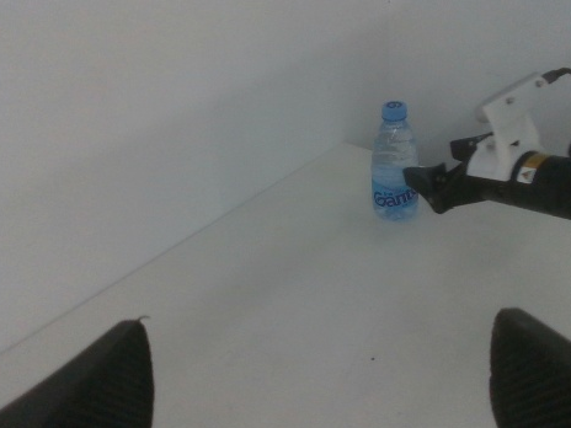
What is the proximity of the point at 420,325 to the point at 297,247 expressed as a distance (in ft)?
0.70

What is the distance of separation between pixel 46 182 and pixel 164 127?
0.16 m

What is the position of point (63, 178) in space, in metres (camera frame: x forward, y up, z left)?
(0.645, 0.040, 0.252)

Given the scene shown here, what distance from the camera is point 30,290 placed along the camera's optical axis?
2.189 feet

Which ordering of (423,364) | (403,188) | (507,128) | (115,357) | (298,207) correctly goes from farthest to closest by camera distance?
(298,207), (403,188), (423,364), (507,128), (115,357)

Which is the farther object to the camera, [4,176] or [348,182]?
[348,182]

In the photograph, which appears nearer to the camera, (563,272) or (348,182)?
(563,272)

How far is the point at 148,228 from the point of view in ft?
2.47

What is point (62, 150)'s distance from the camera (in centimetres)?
63.2

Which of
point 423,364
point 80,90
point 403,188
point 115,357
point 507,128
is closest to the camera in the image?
point 115,357

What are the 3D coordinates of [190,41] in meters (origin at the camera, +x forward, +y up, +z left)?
(0.697, 0.215, 0.118)

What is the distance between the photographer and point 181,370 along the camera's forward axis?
0.62 m

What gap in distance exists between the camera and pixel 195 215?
802 mm

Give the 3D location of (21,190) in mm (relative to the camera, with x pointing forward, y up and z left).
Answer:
(617, 26, 285)

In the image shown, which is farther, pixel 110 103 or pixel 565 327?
pixel 110 103

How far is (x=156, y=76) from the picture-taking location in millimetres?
681

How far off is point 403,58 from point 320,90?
192 mm

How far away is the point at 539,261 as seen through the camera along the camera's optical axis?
655 millimetres

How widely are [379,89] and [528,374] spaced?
950 millimetres

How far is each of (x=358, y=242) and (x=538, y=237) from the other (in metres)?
0.22

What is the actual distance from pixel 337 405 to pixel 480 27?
609 millimetres

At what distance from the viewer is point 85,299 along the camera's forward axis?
0.72m

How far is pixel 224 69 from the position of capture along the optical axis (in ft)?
2.46
